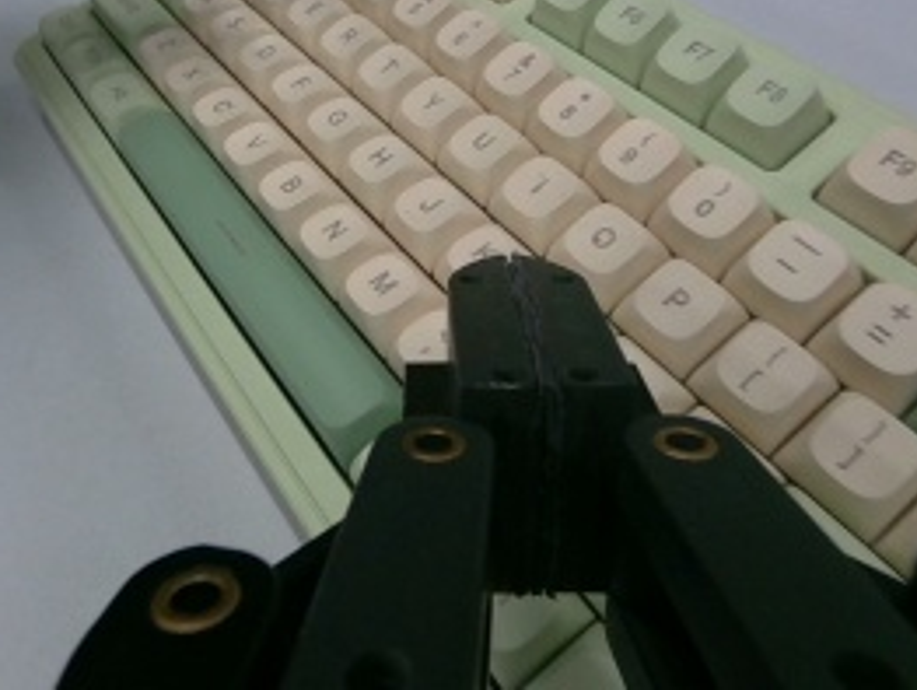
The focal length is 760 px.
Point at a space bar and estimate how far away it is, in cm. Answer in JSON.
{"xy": [334, 376], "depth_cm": 14.5}
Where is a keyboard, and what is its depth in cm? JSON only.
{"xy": [411, 96], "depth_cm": 18.2}
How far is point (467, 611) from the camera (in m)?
0.05
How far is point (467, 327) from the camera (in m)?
0.09
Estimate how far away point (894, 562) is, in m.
0.11
